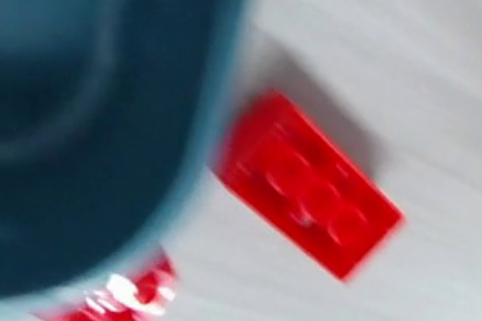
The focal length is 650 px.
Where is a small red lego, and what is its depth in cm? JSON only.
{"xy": [280, 165], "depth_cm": 19.3}
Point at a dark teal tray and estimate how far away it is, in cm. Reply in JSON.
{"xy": [20, 160], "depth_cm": 18.5}
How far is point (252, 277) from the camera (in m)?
0.228
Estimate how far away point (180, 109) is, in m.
0.143
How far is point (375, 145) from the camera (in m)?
0.223
